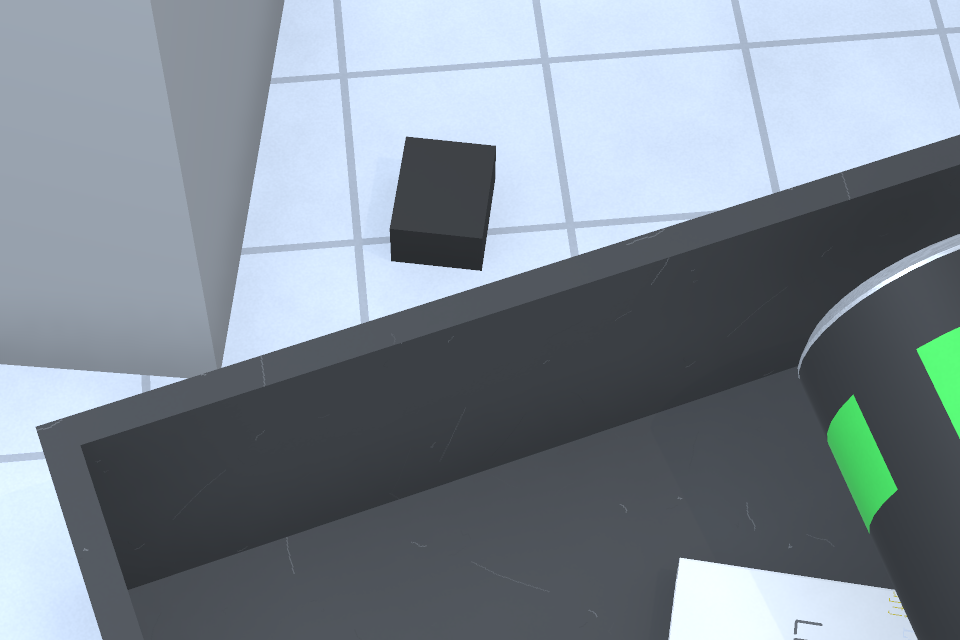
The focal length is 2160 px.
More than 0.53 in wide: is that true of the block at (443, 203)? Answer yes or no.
yes
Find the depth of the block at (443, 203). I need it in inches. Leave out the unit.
22.4
